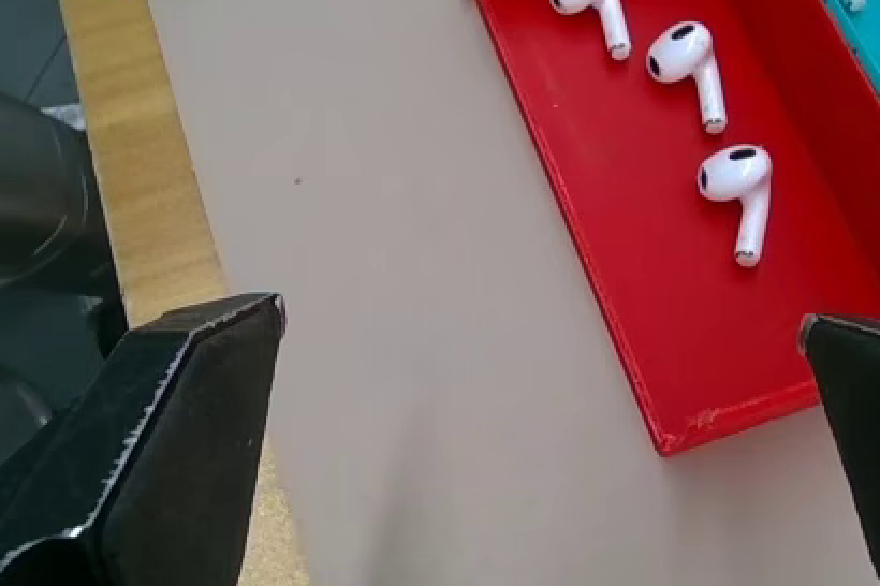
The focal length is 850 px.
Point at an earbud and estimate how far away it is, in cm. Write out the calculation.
Location: (681, 54)
Edge pixels: (662, 34), (725, 99)
Span in pixels = √((725 - 662)² + (99 - 34)²) = 91 px
Real span ≈ 2.4 cm
Distance from the camera = focal length · real span / span in pixels = 850 · 2.4 / 91 = 22.4 cm
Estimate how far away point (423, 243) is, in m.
0.208
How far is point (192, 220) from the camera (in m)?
0.206
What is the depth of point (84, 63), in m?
0.222
